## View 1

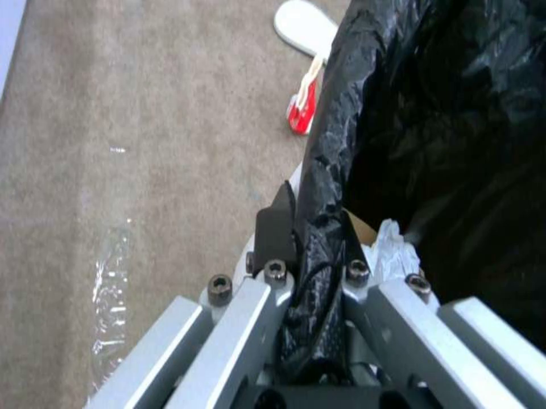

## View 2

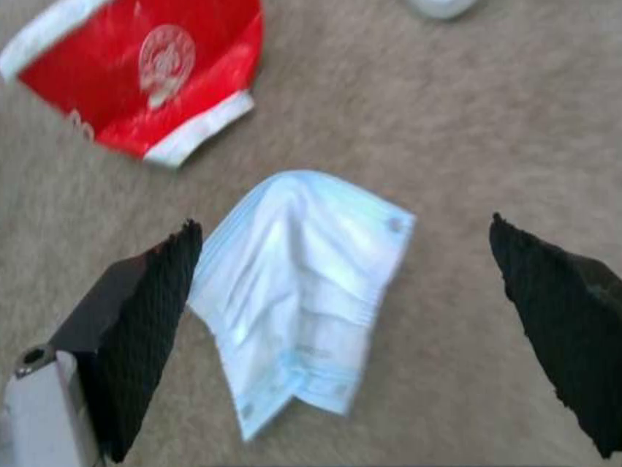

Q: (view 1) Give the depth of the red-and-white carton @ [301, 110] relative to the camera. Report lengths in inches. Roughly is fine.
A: Depth: 22 inches.
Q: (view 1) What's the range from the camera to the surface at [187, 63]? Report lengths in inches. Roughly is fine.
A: Depth: 26 inches.
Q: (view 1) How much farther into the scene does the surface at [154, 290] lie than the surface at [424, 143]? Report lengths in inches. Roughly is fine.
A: 10 inches behind.
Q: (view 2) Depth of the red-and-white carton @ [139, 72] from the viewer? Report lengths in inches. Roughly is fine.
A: Around 10 inches.
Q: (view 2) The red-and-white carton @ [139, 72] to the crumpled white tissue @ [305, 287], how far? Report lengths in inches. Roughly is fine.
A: I'd say 6 inches.
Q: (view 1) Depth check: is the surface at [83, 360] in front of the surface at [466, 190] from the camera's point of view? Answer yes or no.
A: no
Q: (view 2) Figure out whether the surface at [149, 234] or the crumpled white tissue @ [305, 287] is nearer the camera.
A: The crumpled white tissue @ [305, 287] is closest.
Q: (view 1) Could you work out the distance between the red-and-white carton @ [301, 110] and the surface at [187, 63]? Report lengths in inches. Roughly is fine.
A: Close to 12 inches.
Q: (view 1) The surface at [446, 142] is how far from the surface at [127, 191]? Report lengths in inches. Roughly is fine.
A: 20 inches
